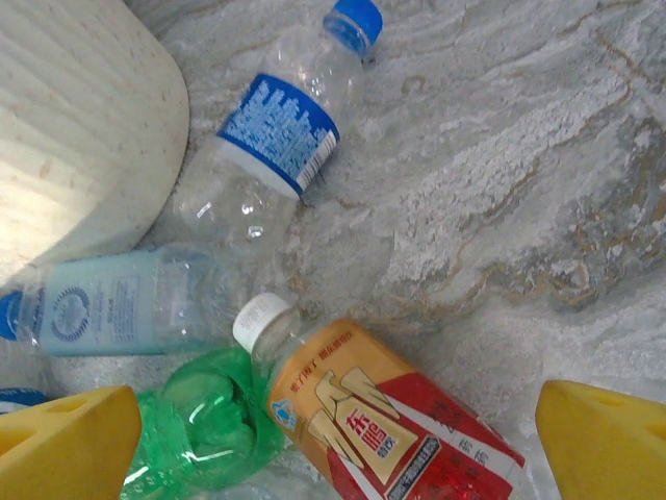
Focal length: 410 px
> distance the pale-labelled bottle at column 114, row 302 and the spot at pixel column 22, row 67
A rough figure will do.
Best guess: 11 centimeters.
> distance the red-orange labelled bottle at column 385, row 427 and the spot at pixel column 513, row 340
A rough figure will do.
Best guess: 8 centimeters.
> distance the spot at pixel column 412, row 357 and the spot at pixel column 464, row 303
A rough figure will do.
Best guess: 4 centimeters.
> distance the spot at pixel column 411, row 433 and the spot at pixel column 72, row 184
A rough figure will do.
Best guess: 21 centimeters.
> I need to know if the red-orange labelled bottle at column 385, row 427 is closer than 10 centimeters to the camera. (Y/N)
N
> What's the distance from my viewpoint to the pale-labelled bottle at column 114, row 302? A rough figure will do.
I'd estimate 20 centimeters.
